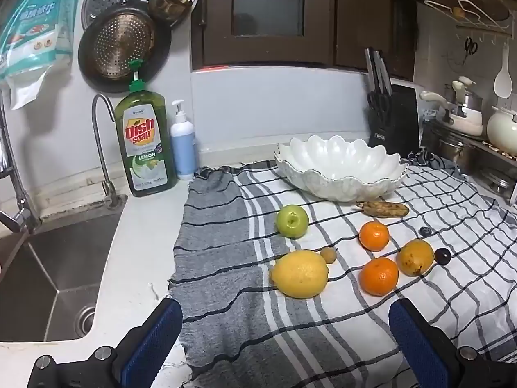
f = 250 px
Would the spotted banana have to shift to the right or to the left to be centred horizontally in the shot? left
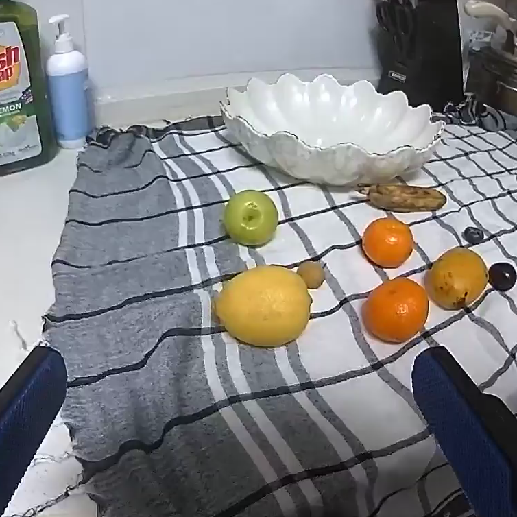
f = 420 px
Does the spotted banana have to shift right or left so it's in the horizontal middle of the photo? left
